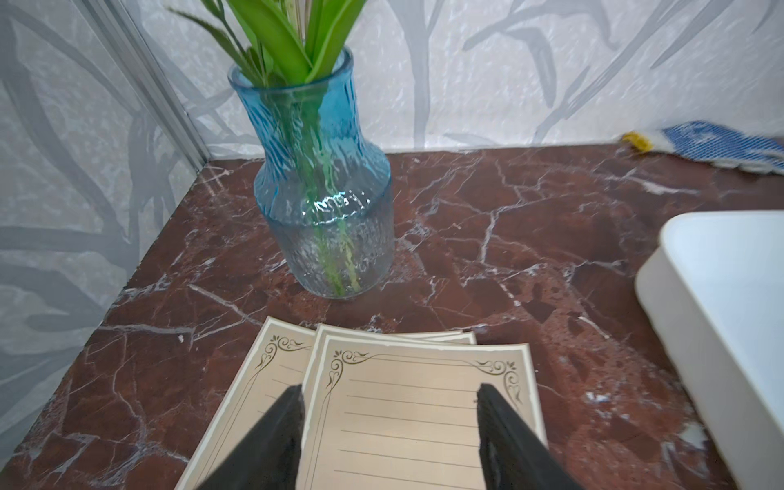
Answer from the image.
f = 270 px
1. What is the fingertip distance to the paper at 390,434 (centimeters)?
Something like 15.1 cm.
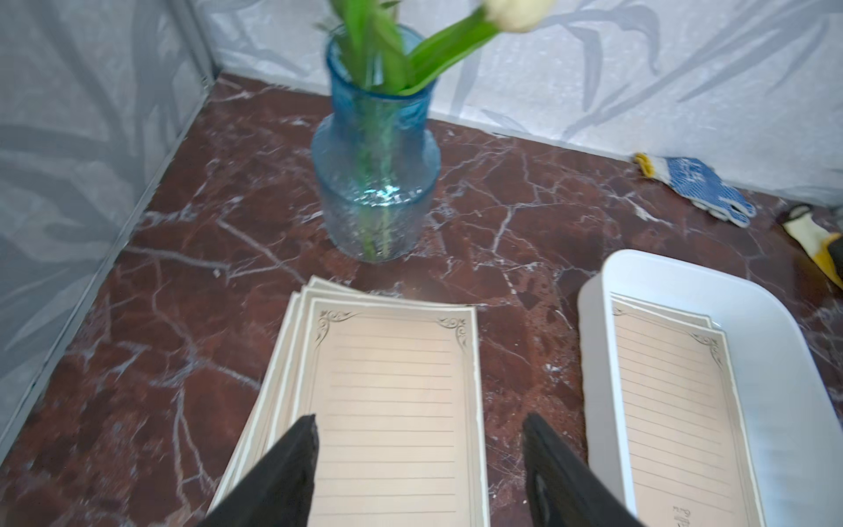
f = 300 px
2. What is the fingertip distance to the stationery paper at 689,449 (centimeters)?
Something like 40.3 cm.
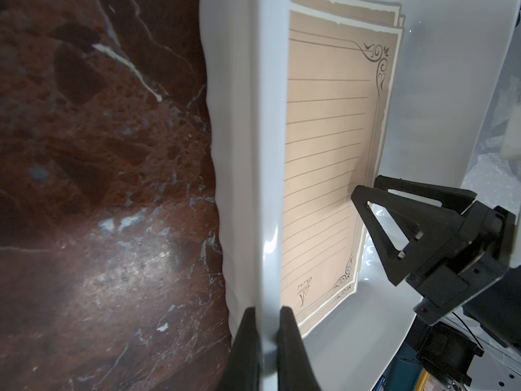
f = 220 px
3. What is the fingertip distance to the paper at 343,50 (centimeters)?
Something like 16.0 cm.
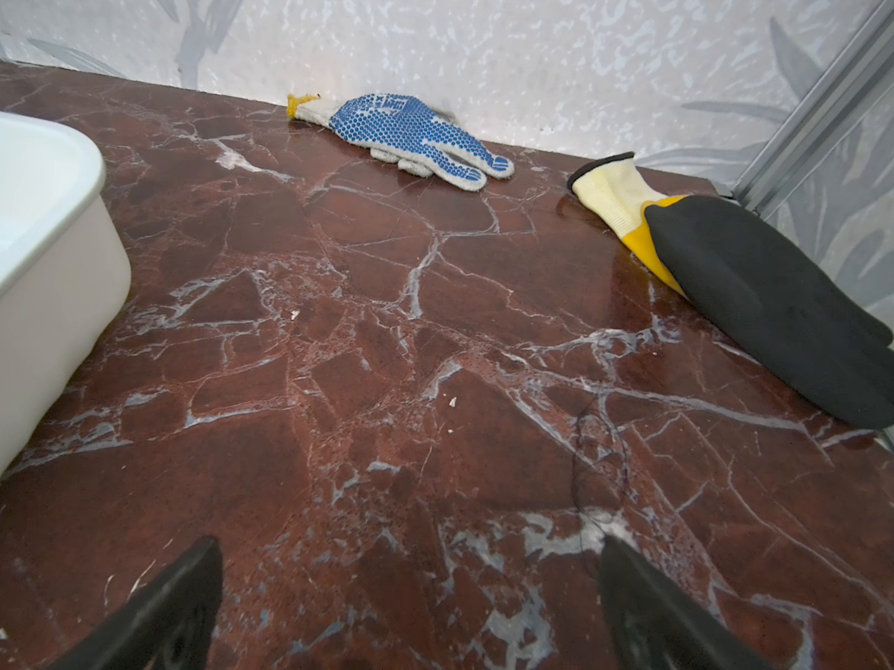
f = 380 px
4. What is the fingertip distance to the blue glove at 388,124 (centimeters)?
Something like 32.9 cm.
